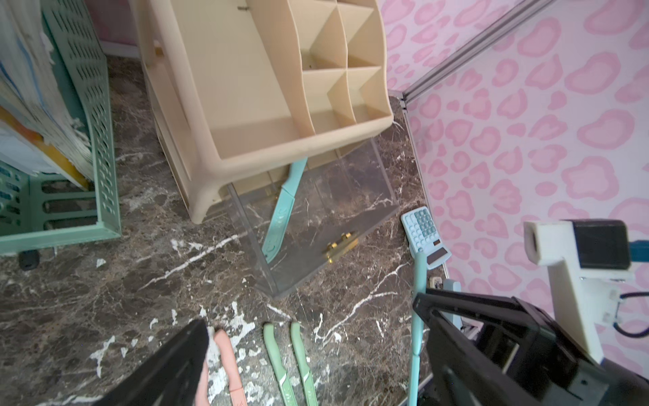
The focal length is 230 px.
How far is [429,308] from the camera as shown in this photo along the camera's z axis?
199 millimetres

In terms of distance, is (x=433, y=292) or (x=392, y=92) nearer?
(x=433, y=292)

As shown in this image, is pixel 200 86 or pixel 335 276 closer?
pixel 200 86

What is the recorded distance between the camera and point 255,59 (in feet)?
0.678

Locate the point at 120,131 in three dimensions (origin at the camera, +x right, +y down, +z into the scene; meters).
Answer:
(-0.292, -0.099, 0.336)

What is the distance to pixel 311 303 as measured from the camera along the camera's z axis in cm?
43.8

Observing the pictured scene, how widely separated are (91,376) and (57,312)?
0.083 m

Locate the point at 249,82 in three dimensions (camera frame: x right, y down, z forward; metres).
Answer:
(-0.058, -0.098, 0.199)

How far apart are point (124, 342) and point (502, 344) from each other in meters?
0.415

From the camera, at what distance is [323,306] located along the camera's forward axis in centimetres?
45.0

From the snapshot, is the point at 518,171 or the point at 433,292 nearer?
the point at 433,292

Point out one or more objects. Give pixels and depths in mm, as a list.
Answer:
- pale blue calculator (423, 229): 629 mm

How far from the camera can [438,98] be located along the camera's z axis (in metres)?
0.715

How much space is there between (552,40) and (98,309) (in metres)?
0.948

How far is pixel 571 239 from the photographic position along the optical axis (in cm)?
15.2

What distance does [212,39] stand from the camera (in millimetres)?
189

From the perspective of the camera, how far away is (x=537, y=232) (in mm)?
161

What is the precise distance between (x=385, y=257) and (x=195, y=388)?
52.5cm
